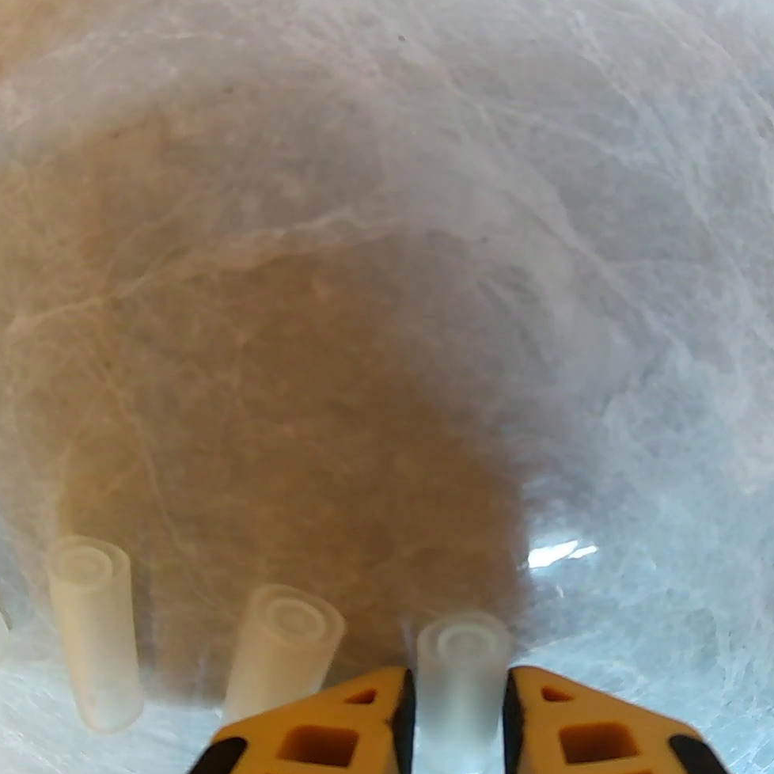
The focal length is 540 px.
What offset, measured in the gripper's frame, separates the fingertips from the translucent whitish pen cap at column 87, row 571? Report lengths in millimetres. 54 millimetres to the left, then 28 millimetres up, then 9 millimetres back
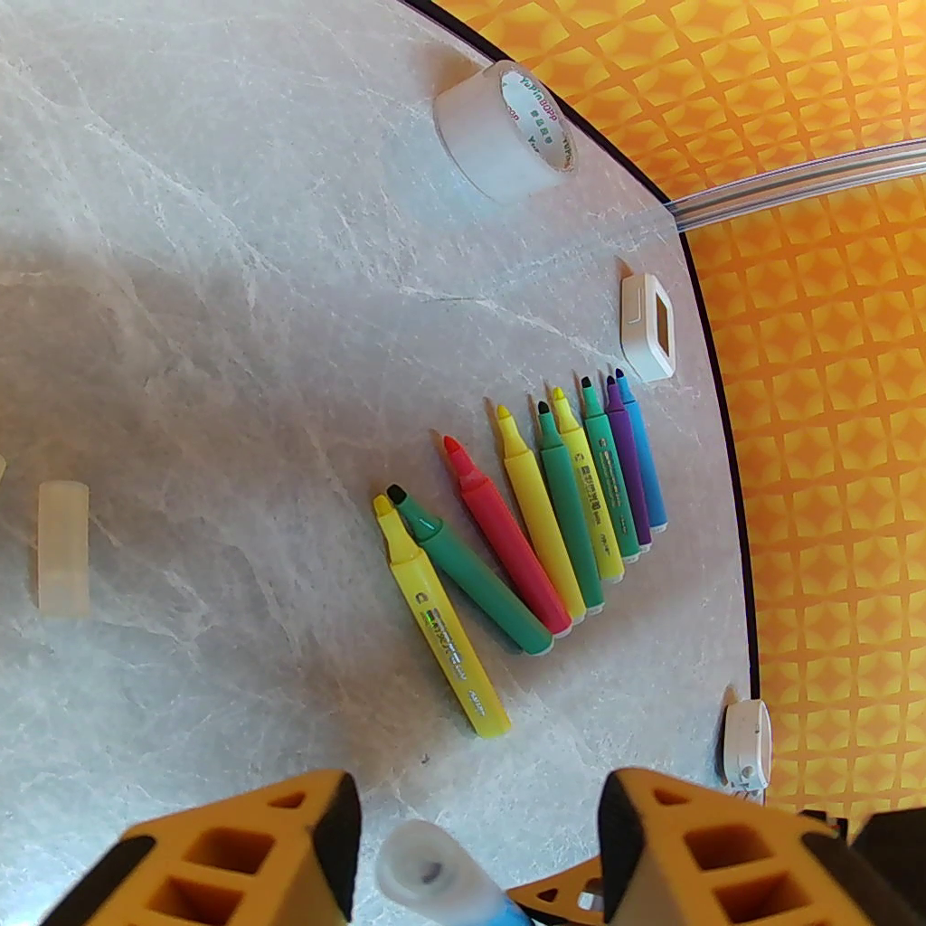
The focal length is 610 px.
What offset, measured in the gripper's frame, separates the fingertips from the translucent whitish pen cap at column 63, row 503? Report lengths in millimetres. 104 millimetres to the left, then 14 millimetres up, then 67 millimetres forward
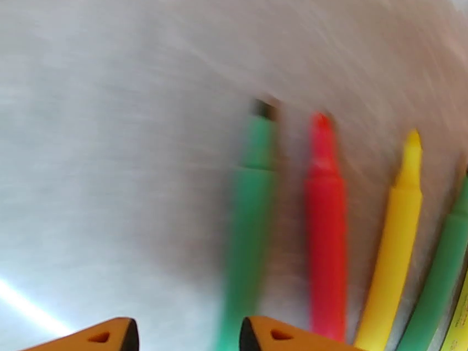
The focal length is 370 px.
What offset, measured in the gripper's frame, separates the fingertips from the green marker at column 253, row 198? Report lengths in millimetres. 25 millimetres to the right, then 4 millimetres up, then 50 millimetres forward
